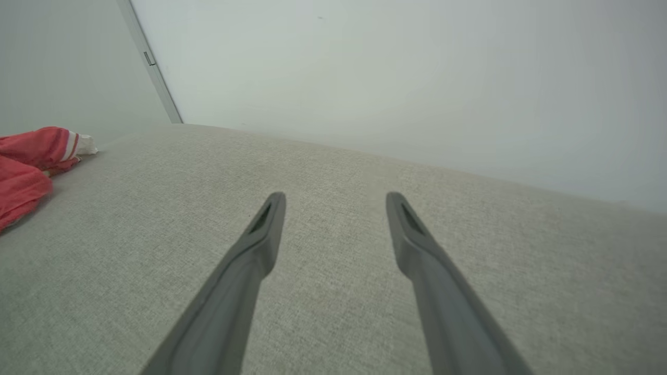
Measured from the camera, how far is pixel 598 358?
0.417 feet

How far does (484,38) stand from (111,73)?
827mm

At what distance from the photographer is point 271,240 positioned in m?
0.085

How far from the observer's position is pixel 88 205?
0.916ft

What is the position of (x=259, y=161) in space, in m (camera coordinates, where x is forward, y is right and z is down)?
(0.339, -0.098, -0.031)

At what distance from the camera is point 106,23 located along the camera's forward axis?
587mm

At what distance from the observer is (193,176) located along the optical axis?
12.31 inches

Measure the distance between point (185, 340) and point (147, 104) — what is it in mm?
863

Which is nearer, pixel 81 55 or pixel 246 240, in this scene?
pixel 246 240

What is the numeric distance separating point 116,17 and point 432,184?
2.738 ft

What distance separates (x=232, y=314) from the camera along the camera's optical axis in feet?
0.203

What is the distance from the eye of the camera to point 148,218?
25.0 cm

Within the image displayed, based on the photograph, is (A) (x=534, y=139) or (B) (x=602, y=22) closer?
(B) (x=602, y=22)

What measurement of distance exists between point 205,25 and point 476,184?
2.055ft

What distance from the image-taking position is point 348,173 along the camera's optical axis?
11.74 inches

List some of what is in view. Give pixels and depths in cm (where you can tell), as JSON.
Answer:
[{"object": "pale wall", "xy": [417, 78], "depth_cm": 40.7}, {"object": "garment", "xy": [21, 172]}]

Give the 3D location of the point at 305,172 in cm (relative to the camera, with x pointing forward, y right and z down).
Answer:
(30.7, -3.4, -1.5)

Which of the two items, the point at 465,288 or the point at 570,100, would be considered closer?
the point at 465,288
